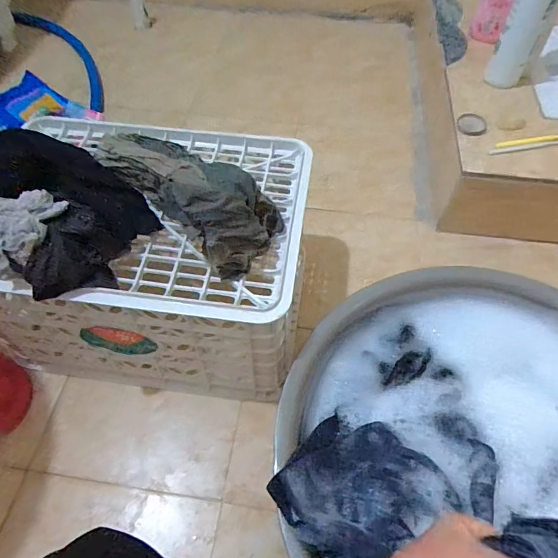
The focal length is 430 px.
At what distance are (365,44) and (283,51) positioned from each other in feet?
0.968

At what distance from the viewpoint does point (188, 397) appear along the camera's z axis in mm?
720

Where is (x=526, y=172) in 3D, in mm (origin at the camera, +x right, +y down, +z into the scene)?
(469, -202, 813)

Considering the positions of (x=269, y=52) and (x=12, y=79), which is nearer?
(x=12, y=79)

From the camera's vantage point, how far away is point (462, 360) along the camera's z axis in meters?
0.629

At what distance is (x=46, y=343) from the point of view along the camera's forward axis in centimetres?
67.4

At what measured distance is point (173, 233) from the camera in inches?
22.70

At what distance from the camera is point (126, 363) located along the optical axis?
2.302 feet

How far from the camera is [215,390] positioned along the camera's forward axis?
705 millimetres

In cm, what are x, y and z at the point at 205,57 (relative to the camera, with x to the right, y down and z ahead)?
(-24.8, -74.2, 143.9)

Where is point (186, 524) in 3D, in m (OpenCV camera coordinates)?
(-0.131, 0.349, 0.611)

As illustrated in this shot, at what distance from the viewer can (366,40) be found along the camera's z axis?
1.527 meters

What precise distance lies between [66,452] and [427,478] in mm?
540

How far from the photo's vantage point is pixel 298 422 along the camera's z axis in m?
0.540

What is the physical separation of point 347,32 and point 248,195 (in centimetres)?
133.3

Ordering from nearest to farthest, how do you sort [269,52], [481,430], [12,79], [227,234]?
[227,234] < [481,430] < [12,79] < [269,52]

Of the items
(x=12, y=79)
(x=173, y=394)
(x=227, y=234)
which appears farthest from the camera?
(x=12, y=79)

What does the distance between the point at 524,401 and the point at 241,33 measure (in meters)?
1.464

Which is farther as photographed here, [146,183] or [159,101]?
[159,101]

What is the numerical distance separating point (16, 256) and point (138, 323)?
16.6 cm

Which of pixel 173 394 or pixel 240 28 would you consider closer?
pixel 173 394

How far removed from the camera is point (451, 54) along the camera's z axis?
106.0cm

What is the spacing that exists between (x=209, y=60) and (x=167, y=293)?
3.882 ft
